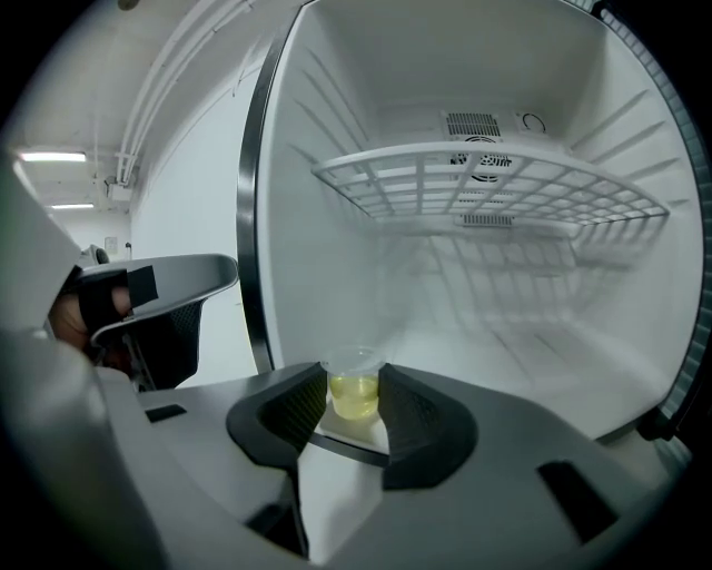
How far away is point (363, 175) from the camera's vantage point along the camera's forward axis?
115 mm

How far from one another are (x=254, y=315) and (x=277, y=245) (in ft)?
0.140

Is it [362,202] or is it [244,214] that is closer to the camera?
[244,214]

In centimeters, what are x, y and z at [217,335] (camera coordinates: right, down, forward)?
(-46.7, 17.8, 45.7)

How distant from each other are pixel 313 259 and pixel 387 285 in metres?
0.174

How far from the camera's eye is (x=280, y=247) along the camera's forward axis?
8.4 centimetres

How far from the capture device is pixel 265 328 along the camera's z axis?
0.282ft

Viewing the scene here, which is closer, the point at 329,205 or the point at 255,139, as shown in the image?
the point at 255,139

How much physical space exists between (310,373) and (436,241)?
235 millimetres

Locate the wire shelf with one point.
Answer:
[490,184]

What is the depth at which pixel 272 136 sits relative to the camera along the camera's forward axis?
0.225 feet

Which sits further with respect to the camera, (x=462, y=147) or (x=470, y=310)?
(x=470, y=310)

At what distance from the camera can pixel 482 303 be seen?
0.219 metres

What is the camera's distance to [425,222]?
232 millimetres

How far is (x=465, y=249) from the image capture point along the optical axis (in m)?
0.220

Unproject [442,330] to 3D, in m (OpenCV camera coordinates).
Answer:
(0.129, 0.071, 0.231)

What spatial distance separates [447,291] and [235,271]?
10.35 inches

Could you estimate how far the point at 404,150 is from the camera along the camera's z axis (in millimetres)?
81
